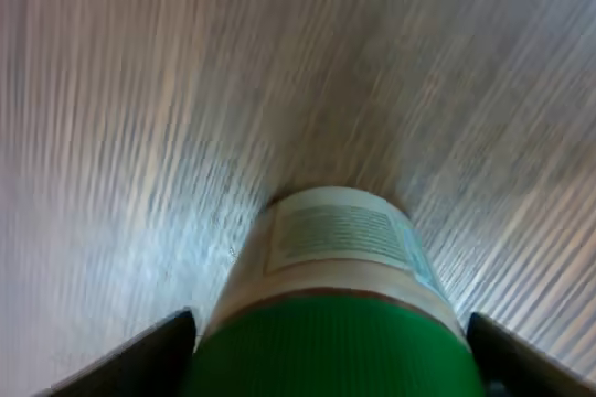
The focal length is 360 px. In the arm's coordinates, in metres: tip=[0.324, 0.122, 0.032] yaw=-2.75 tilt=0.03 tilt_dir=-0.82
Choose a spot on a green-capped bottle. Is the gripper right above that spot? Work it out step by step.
Green-capped bottle: at (339, 254)
Spot straight below the gripper: (331, 242)
Gap right in the image ≈ 0.002 m
Gap up in the image ≈ 0.023 m (as if seen from straight overhead; perspective puts the point's pixel below the landing spot)
Image right, in the arm's axes = (cos(yaw), sin(yaw)) = (cos(-2.75), sin(-2.75)) = (-0.924, -0.382)
Image up, in the arm's axes = (-sin(yaw), cos(yaw)) = (0.382, -0.924)
Move = gap right × image right + gap up × image up = 0.002 × (-0.924, -0.382) + 0.023 × (0.382, -0.924) = (0.007, -0.022) m
Target = tip + move = (0.324, 0.122) + (0.007, -0.022) = (0.331, 0.100) m
Distance to move = √(0.007² + (-0.022)²) = 0.023 m
Lined up (within 0.02 m)? 0.023 ≥ 0.02, so no
